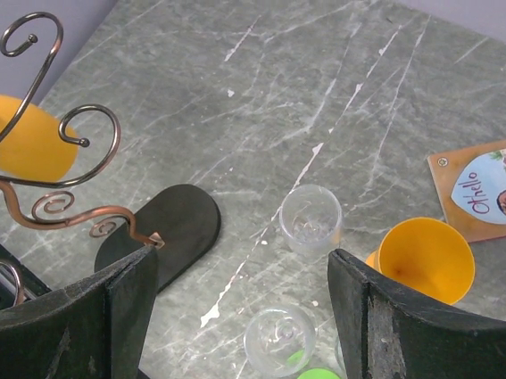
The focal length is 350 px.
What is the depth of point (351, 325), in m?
0.114
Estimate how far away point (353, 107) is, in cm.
54.1
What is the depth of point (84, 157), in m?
0.611
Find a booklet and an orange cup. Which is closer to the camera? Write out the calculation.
Booklet: pixel (485, 182), depth ≈ 47.3 cm
Orange cup: pixel (423, 253), depth ≈ 36.7 cm
Compare the depths: 36.7 < 47.3
Closer: orange cup
